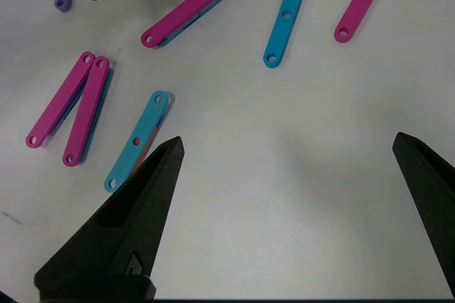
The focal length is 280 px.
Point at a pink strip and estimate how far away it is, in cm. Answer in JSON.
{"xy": [56, 107], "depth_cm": 31.1}
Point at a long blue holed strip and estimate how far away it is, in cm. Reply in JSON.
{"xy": [148, 124], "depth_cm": 28.7}
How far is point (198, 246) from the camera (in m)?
0.268
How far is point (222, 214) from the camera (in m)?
0.269
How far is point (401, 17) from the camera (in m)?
0.269
